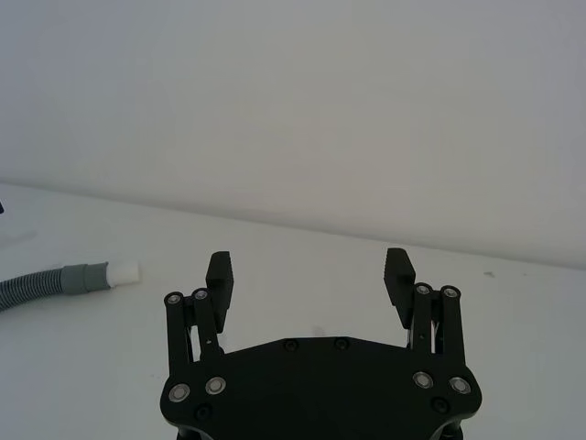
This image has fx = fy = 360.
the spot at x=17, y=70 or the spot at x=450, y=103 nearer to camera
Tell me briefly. It looks like the spot at x=450, y=103 is nearer.
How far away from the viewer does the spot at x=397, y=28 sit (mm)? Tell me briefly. I'd estimate 329 mm.
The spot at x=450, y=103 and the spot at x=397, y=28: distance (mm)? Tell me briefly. Approximately 88 mm.
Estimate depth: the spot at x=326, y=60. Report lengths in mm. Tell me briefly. About 354 mm.
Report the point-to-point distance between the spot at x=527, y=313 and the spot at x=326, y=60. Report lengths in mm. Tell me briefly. approx 314 mm
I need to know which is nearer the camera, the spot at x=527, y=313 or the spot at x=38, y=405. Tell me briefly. The spot at x=38, y=405, by the look of it.
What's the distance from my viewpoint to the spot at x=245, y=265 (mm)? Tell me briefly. 387 mm.
